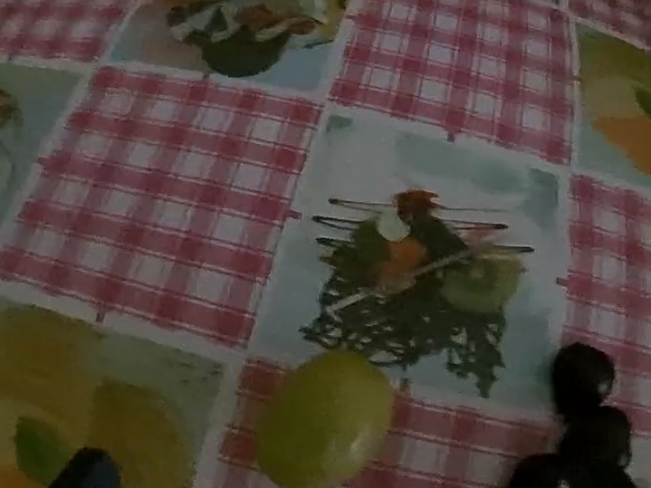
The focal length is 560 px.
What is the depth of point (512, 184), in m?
0.247
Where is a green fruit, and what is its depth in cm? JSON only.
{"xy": [327, 420], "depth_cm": 17.0}
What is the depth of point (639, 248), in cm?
24.0
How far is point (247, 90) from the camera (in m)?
0.255
